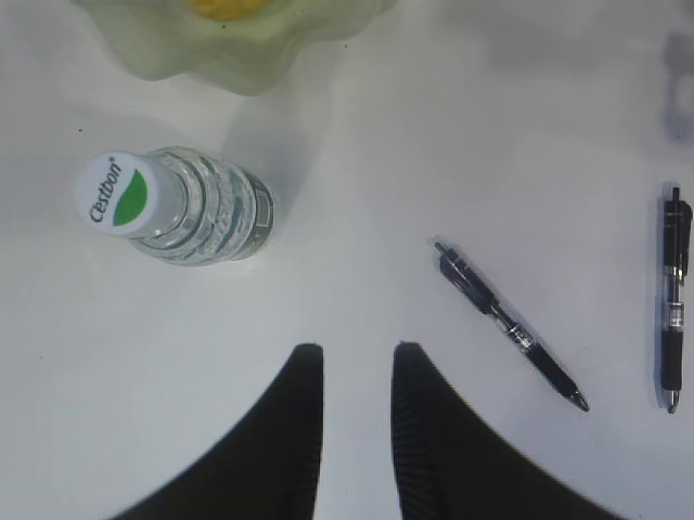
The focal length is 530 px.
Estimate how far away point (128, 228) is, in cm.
19.3
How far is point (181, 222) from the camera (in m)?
0.214
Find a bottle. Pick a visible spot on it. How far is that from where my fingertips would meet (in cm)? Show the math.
Where the fingertips would meet: at (357, 382), depth ≈ 12.0 cm
Bottle: at (207, 211), depth ≈ 23.2 cm
Forward = object depth − fingertip depth = 23.2 − 12.0 = 11.2 cm
Right of the fingertips ≈ -6.3 cm
Down from the fingertips ≈ -4.5 cm
Total distance = √(forward² + right² + down²) = √(11.2² + (-6.3)² + (-4.5)²) = 13.6 cm
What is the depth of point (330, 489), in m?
0.370
